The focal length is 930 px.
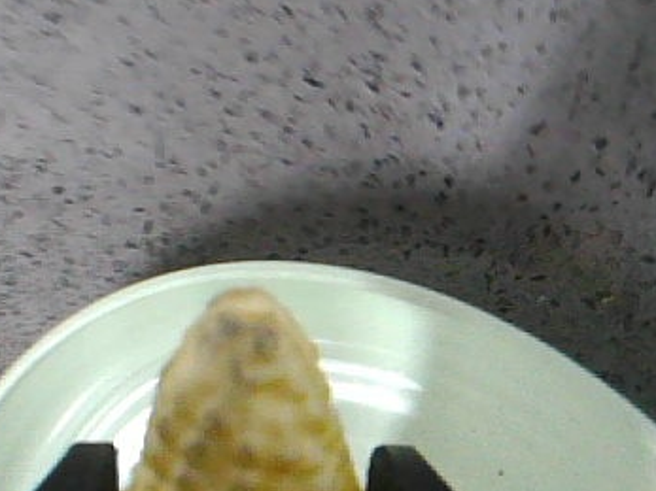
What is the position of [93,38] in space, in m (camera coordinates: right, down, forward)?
(-0.056, -0.049, 0.218)

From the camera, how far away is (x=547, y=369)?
0.493 feet

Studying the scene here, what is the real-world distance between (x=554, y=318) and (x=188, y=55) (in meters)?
0.10

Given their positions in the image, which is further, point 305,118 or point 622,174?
point 305,118

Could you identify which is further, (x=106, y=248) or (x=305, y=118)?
(x=106, y=248)

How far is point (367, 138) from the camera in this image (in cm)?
18.8

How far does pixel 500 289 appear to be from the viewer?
0.577 feet

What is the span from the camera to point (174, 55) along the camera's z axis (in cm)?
20.8

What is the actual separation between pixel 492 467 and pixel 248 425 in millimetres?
98

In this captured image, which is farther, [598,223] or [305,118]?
[305,118]

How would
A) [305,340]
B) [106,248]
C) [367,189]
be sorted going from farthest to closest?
[106,248], [367,189], [305,340]

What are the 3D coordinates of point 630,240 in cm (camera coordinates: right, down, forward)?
(5.2, -0.1, 16.6)

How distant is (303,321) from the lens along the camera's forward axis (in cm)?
17.4

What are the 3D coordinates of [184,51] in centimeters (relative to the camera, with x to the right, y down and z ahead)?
(-3.2, -4.3, 20.7)

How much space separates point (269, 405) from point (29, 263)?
161mm

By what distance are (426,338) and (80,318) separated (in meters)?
0.07

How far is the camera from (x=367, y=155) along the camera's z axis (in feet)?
0.61

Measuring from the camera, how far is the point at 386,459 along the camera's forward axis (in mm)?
112

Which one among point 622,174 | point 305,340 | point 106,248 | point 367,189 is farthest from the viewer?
point 106,248

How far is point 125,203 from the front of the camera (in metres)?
0.21

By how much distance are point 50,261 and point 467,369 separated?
0.371ft

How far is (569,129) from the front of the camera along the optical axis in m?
0.17

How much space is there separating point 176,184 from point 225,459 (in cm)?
13.1
